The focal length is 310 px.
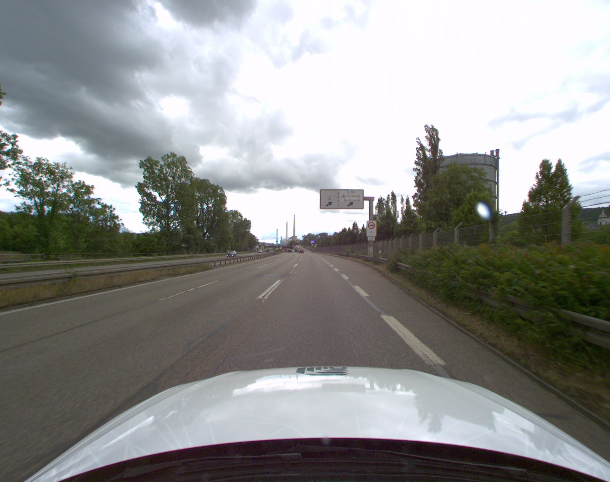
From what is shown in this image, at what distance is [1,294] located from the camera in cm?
925

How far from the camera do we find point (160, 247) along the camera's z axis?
67.9 meters

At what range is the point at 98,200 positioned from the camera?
4680 cm

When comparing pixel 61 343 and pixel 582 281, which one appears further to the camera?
pixel 61 343

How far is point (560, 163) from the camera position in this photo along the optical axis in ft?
48.5

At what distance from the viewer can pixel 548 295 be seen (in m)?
3.75

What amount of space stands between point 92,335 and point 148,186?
244 feet

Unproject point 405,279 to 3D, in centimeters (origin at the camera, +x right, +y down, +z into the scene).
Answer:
(426, 159, 1301)

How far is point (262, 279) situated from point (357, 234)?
50119 millimetres

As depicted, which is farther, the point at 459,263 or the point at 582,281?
the point at 459,263

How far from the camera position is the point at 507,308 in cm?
476

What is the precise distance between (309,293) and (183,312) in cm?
416

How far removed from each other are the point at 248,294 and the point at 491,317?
770 centimetres

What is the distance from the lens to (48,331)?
20.7 feet

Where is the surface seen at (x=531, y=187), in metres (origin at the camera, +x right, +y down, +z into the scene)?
(11.82, -2.71, 15.82)

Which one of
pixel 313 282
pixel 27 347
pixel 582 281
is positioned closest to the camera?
pixel 582 281

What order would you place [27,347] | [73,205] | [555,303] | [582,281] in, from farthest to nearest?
1. [73,205]
2. [27,347]
3. [555,303]
4. [582,281]

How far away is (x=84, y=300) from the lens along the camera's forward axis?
1067 centimetres

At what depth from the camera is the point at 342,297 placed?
9.49 m

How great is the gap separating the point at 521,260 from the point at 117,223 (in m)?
60.1

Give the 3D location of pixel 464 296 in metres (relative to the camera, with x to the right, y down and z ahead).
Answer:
(3.39, 1.15, 6.47)

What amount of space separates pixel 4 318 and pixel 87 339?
418 centimetres

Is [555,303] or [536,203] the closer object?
[555,303]
